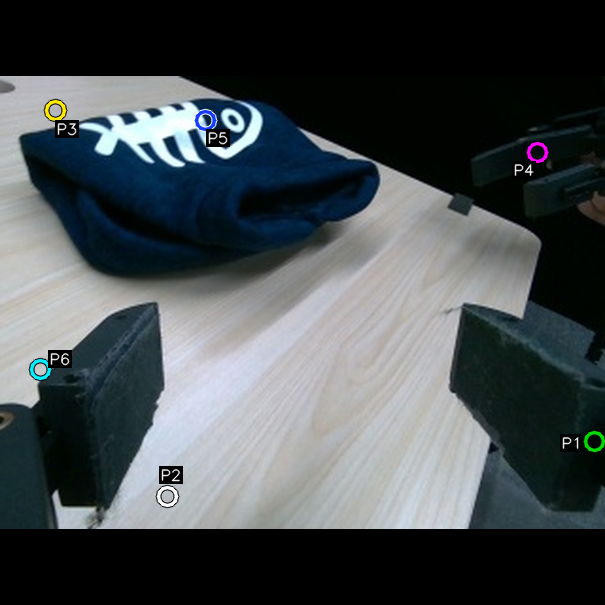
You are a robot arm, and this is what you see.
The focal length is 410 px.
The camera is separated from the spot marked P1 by 6.7 cm.
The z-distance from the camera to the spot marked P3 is 37.2 cm.
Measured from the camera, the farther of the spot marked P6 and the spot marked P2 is the spot marked P6.
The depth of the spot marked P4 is 34.3 cm.
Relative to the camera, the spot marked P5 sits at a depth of 29.9 cm.
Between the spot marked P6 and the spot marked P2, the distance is 7.9 cm.
